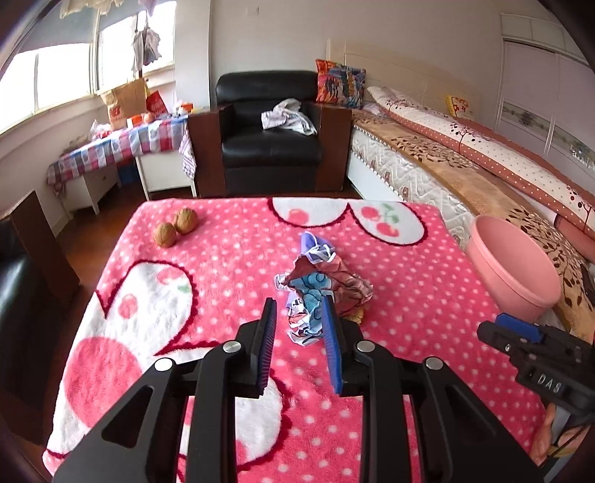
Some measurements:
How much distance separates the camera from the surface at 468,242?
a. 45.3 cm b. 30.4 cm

b.

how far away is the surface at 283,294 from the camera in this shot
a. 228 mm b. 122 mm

a.

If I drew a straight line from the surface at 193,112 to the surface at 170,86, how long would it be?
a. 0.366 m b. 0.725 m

b.

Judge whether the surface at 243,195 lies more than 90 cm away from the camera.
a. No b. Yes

b.

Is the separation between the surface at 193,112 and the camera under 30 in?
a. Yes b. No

b.

